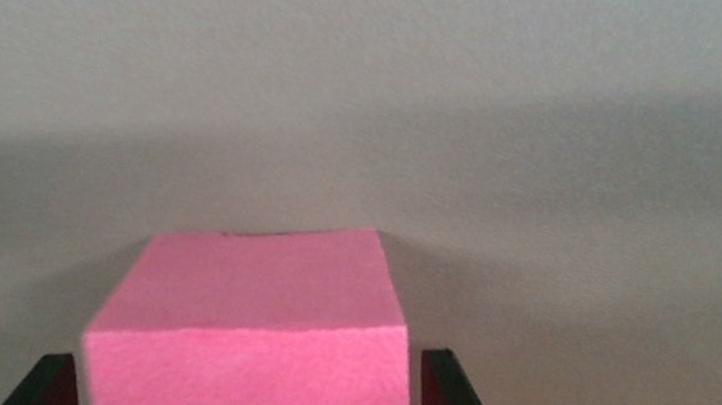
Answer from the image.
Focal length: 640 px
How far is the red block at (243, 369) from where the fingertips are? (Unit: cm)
Around 4.4 cm
